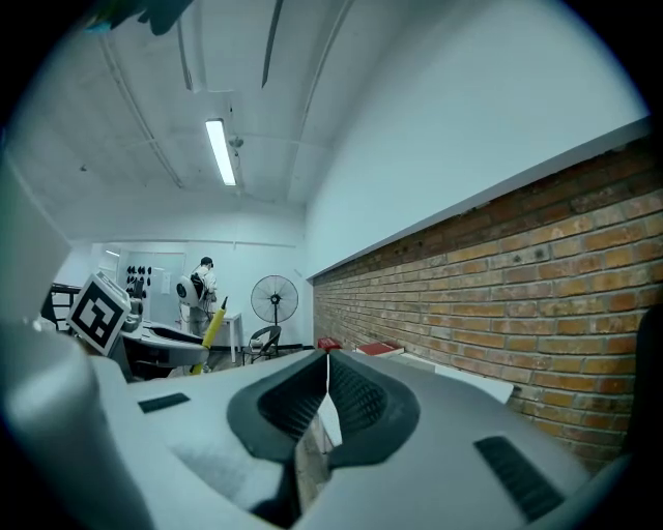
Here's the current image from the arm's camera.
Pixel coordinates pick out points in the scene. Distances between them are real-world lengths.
Operator: Estimate the distance that separates the spot at (293, 275) and the spot at (326, 159).
Robot: About 2.07 meters
Operator: Of the two, the spot at (293, 275) and the spot at (321, 235), which one is farther back?
Robot: The spot at (293, 275)
Operator: Quick sanity check: the spot at (274, 349) more than 0.9 meters out from the camera?
Robot: Yes
Operator: If I'm looking through this camera, how far away is the spot at (264, 148)?
Robot: About 1.88 meters
Operator: What distance is there between the spot at (410, 198) and the spot at (321, 235)?
Robot: About 1.48 meters
Operator: How far off is the spot at (340, 214) from whoever took this picture?
Robot: About 1.51 meters
